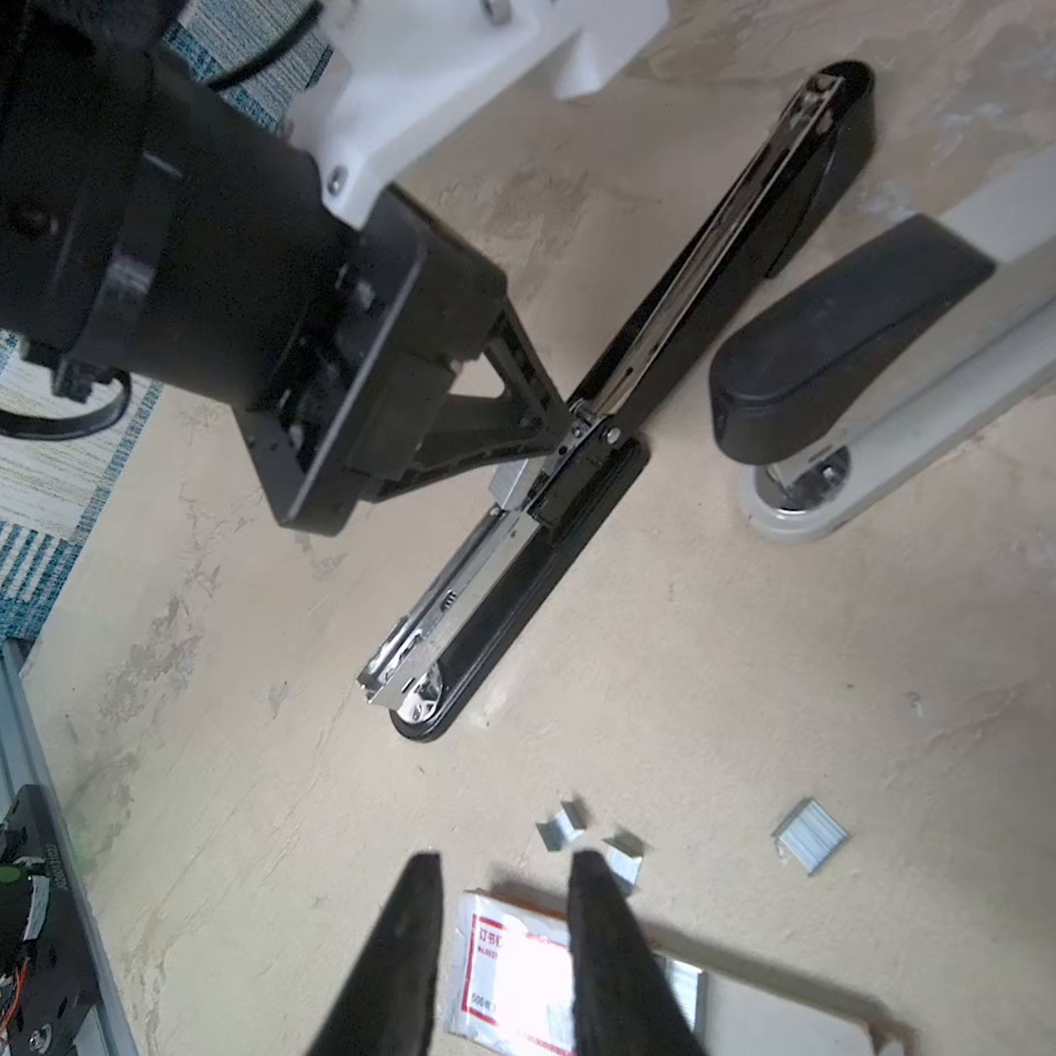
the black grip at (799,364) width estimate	2.8 cm
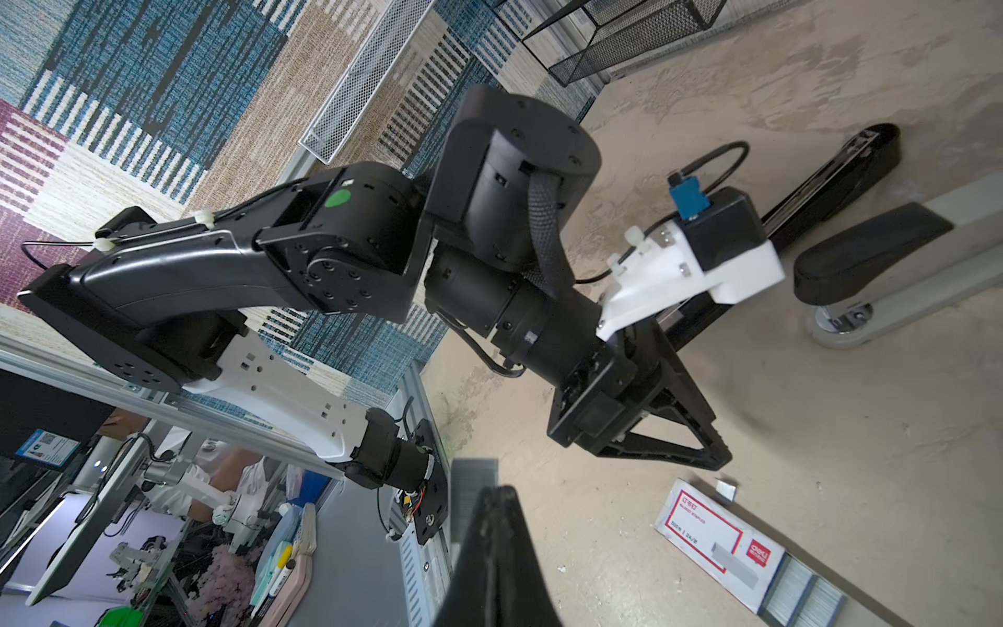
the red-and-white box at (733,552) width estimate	3.8 cm
